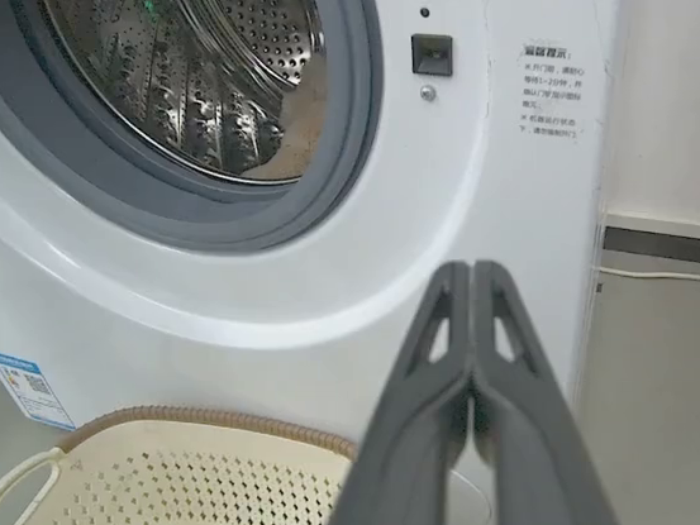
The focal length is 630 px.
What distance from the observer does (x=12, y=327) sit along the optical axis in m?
0.664

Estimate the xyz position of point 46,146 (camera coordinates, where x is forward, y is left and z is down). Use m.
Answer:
(0.513, 0.231, -0.090)

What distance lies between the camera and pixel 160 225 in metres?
0.509

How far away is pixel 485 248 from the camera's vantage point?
0.362 meters

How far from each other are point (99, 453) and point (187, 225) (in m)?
0.246

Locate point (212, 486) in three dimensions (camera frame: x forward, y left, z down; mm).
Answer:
(628, 130, 215)

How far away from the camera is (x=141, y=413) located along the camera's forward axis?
596mm

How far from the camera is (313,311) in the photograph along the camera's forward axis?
0.489 meters

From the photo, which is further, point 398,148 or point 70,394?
point 70,394

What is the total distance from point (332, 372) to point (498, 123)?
25.6cm

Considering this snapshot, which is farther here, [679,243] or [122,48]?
[679,243]

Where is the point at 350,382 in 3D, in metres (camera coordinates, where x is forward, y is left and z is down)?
(0.494, -0.001, 0.094)

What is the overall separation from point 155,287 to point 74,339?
0.127m

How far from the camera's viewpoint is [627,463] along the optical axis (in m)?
0.643

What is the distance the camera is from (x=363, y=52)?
345 millimetres

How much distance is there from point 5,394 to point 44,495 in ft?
1.198

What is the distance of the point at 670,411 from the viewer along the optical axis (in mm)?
685

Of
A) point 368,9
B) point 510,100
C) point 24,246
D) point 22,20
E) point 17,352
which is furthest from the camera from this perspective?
point 17,352

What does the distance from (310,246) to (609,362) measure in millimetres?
493

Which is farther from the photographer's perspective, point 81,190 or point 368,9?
point 81,190

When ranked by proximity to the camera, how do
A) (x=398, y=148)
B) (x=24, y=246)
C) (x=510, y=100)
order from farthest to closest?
(x=24, y=246)
(x=398, y=148)
(x=510, y=100)

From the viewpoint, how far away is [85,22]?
53.8cm

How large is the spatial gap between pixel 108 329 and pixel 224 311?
0.125m
